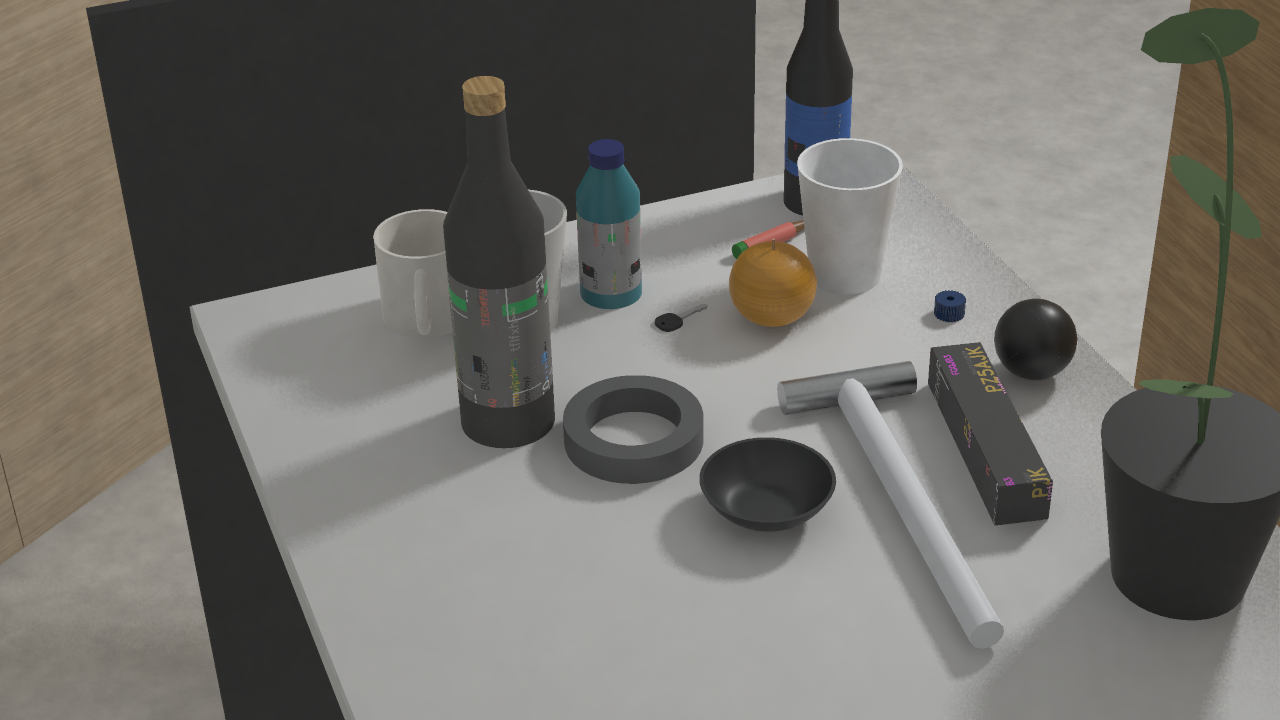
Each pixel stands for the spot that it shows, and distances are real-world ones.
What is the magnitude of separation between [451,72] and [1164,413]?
3.217ft

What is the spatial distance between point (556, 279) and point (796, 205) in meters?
0.288

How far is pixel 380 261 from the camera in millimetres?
1694

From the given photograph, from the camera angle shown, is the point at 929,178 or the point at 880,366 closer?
the point at 880,366

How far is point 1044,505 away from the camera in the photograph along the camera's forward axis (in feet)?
4.901

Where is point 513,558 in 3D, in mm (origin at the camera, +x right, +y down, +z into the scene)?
(-93, 146, 1480)

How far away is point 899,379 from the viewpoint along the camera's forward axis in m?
1.618

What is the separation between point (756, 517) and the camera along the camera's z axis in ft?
4.941

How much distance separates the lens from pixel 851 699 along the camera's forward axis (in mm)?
1353

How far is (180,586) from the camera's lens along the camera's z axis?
9.376 ft

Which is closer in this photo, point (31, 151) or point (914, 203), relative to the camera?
point (914, 203)

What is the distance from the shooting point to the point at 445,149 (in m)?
2.175

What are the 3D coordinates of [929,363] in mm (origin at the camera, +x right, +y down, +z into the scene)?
(236, 3, 1635)

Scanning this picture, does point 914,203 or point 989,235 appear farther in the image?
point 989,235

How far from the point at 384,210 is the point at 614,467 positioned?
737 millimetres

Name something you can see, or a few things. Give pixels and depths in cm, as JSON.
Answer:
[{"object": "cup", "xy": [848, 214], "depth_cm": 170.1}, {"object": "key", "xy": [675, 320], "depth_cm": 172.6}]

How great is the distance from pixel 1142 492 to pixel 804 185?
1.570ft

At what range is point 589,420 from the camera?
160.0 centimetres
